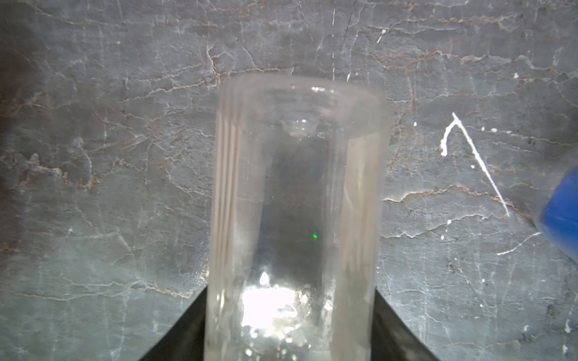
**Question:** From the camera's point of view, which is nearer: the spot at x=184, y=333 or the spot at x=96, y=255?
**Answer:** The spot at x=184, y=333

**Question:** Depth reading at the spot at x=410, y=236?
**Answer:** 122mm

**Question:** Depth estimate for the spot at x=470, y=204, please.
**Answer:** 124mm

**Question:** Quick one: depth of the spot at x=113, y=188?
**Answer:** 116mm

